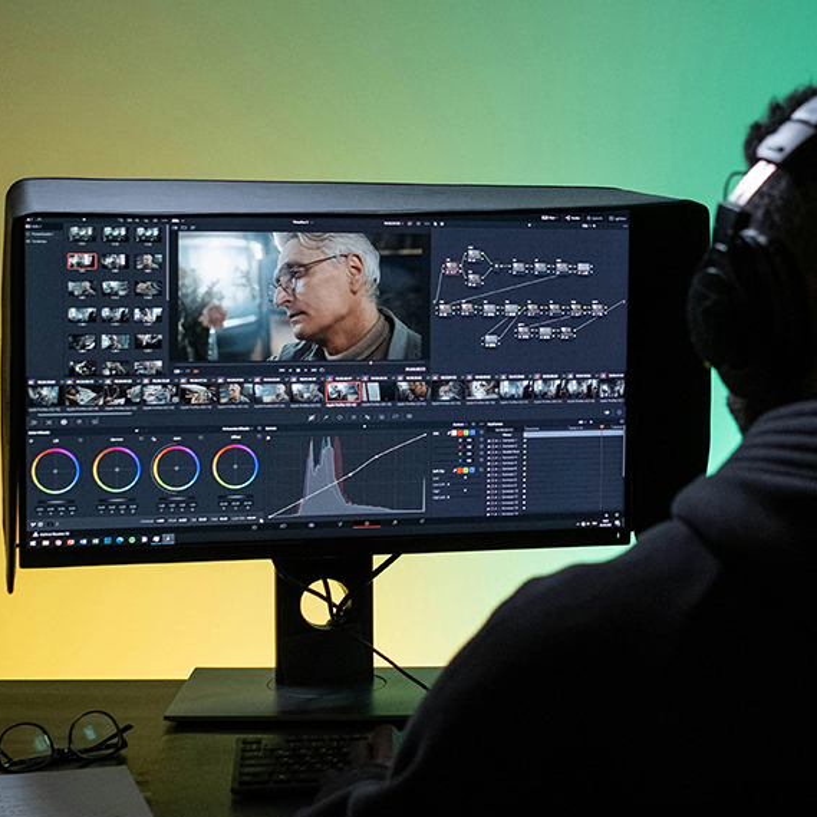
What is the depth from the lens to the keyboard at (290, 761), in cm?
121.3
